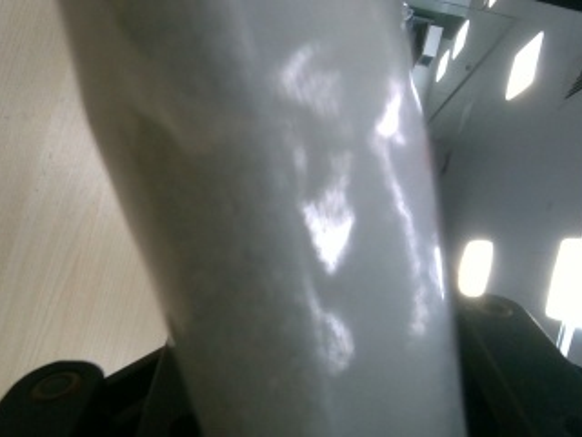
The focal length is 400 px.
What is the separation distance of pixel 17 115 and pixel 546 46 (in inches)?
117.10

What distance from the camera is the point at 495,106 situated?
2.692 meters

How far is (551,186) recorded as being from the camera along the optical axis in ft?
7.650

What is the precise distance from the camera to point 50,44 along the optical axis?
0.203 metres

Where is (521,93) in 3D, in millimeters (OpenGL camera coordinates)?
(1491, 808, -2550)

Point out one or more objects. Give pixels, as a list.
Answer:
- bag [297, 226]

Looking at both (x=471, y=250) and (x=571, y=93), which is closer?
(x=571, y=93)

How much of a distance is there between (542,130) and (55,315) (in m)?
2.796

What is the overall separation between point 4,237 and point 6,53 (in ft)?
0.302

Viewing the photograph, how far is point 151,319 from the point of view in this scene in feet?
1.461

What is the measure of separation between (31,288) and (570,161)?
269.6 centimetres

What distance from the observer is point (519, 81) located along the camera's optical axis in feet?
8.421

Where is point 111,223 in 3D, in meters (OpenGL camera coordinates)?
(-0.141, -0.004, -0.309)

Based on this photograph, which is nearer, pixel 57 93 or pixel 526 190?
pixel 57 93

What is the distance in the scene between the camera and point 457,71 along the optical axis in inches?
114.58

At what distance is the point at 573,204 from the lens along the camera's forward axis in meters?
2.219

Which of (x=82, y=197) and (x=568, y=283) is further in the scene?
(x=568, y=283)

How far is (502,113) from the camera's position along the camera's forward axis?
8.697ft
